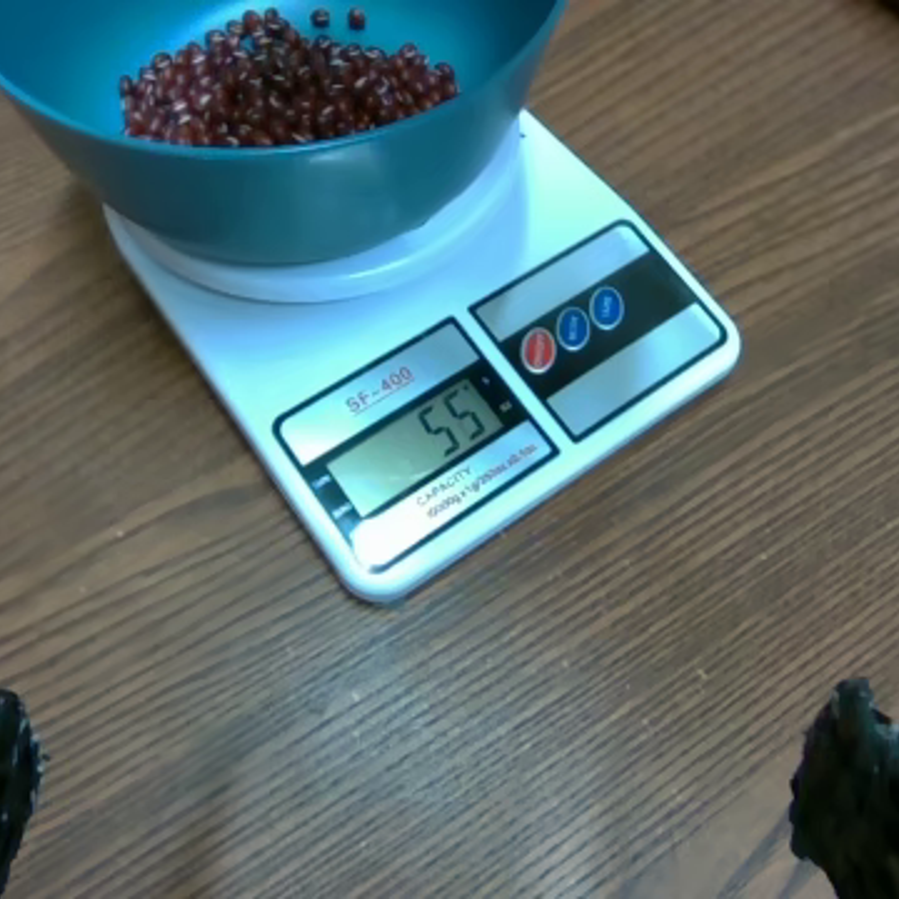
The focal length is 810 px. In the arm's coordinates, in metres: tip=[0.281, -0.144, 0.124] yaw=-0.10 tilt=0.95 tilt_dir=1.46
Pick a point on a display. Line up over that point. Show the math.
Display: pixel (448, 425)
Where the gripper would land: (422, 820)
Gap right in the picture ≈ 0.006 m
Gap up in the picture ≈ 0.106 m
Picture right, in the arm's axes = (cos(yaw), sin(yaw)) = (cos(-0.10), sin(-0.10)) = (0.995, -0.100)
Picture up, in the arm's axes = (-sin(yaw), cos(yaw)) = (0.100, 0.995)
Move = gap right * picture right + gap up * picture up = 0.006 * (0.995, -0.100) + 0.106 * (0.100, 0.995) = (0.017, 0.105) m
New position = tip + move = (0.281, -0.144) + (0.017, 0.105) = (0.298, -0.039) m
Distance to move = sqrt(0.017^2 + 0.105^2) = 0.106 m
Lined up already (within 0.02 m)? 0.106 >= 0.02, so no
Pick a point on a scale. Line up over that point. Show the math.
Scale: pixel (438, 370)
Where the gripper would land: (422, 820)
Gap right in the picture ≈ 0.004 m
Gap up in the picture ≈ 0.124 m
Picture right, in the arm's axes = (cos(yaw), sin(yaw)) = (cos(-0.10), sin(-0.10)) = (0.995, -0.100)
Picture up, in the arm's axes = (-sin(yaw), cos(yaw)) = (0.100, 0.995)
Move = gap right * picture right + gap up * picture up = 0.004 * (0.995, -0.100) + 0.124 * (0.100, 0.995) = (0.016, 0.123) m
New position = tip + move = (0.281, -0.144) + (0.016, 0.123) = (0.297, -0.021) m
Distance to move = sqrt(0.016^2 + 0.123^2) = 0.124 m
Lined up already (within 0.02 m)? 0.124 >= 0.02, so no
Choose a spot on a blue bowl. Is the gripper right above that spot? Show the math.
Blue bowl: pixel (283, 203)
Where the gripper would land: (422, 820)
Gap right in the picture ≈ -0.035 m
Gap up in the picture ≈ 0.128 m
Picture right, in the arm's axes = (cos(yaw), sin(yaw)) = (cos(-0.10), sin(-0.10)) = (0.995, -0.100)
Picture up, in the arm's axes = (-sin(yaw), cos(yaw)) = (0.100, 0.995)
Move = gap right * picture right + gap up * picture up = -0.035 * (0.995, -0.100) + 0.128 * (0.100, 0.995) = (-0.022, 0.131) m
New position = tip + move = (0.281, -0.144) + (-0.022, 0.131) = (0.259, -0.013) m
Distance to move = sqrt((-0.022)^2 + 0.131^2) = 0.133 m
Lined up (within 0.02 m)? 0.133 >= 0.02, so no
